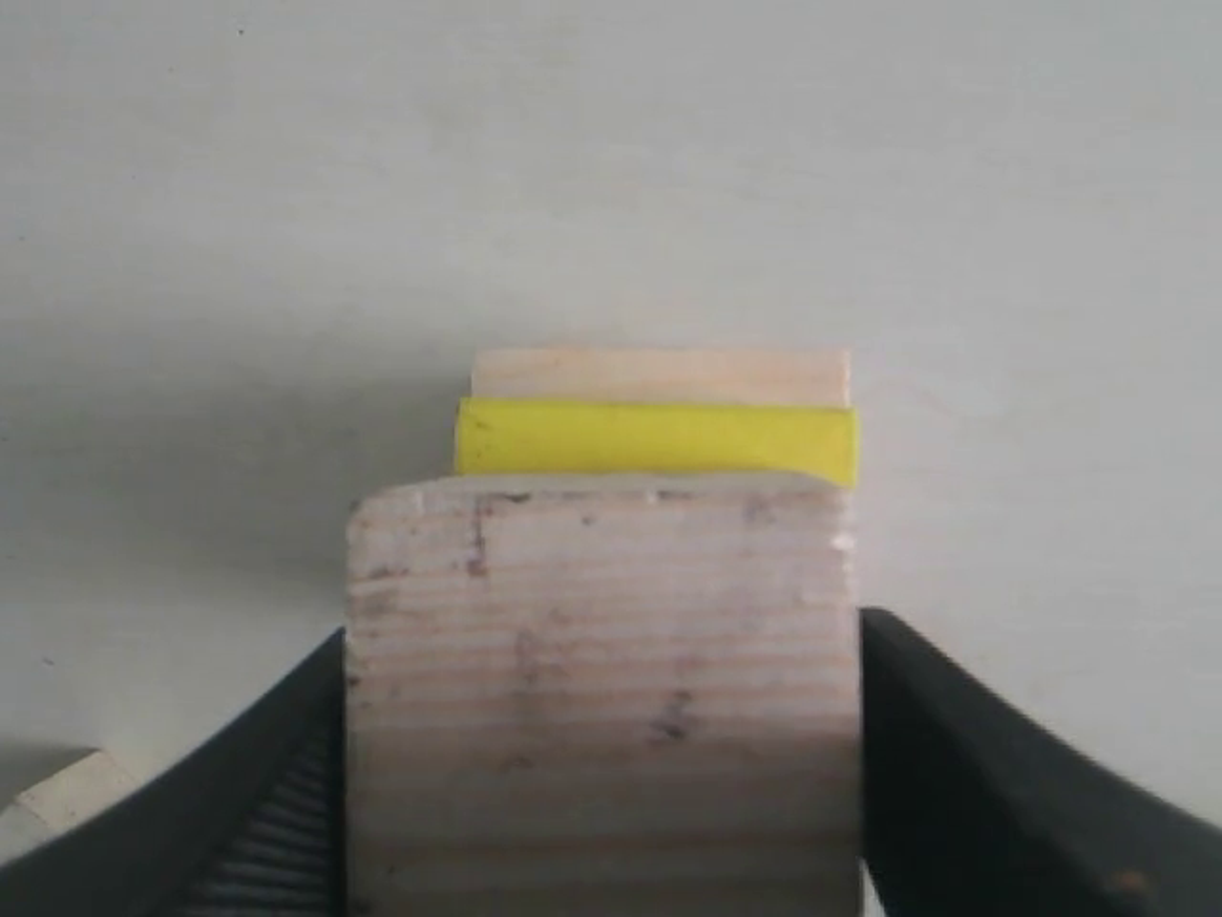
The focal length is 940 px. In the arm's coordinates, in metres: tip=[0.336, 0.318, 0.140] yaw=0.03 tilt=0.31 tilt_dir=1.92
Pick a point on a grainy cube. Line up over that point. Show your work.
Grainy cube: pixel (602, 690)
Where the gripper would land: (619, 686)
Gap right in the image ~ 0.000 m
Gap up in the image ~ 0.008 m
Image right, in the arm's axes = (cos(yaw), sin(yaw)) = (cos(0.03), sin(0.03)) = (1.000, 0.030)
Image up, in the arm's axes = (-sin(yaw), cos(yaw)) = (-0.030, 1.000)
Move = gap right * image right + gap up * image up = 0.000 * (1.000, 0.030) + 0.008 * (-0.030, 1.000) = (0.000, 0.008) m
Goal = tip + move = (0.336, 0.318) + (0.000, 0.008) = (0.336, 0.326) m
Distance to move = sqrt(0.000**2 + 0.008**2) = 0.008 m
Lined up before moving (within 0.02 m)? 0.008 < 0.02, so yes
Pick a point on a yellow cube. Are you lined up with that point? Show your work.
Yellow cube: pixel (653, 436)
Where the gripper would land: (619, 686)
Gap right in the image ~ 0.003 m
Gap up in the image ~ 0.030 m
Image right, in the arm's axes = (cos(yaw), sin(yaw)) = (cos(0.03), sin(0.03)) = (1.000, 0.030)
Image up, in the arm's axes = (-sin(yaw), cos(yaw)) = (-0.030, 1.000)
Move = gap right * image right + gap up * image up = 0.003 * (1.000, 0.030) + 0.030 * (-0.030, 1.000) = (0.002, 0.030) m
Goal = tip + move = (0.336, 0.318) + (0.002, 0.030) = (0.338, 0.348) m
Distance to move = sqrt(0.002**2 + 0.030**2) = 0.030 m
Lined up (within 0.02 m)? 0.030 >= 0.02, so no
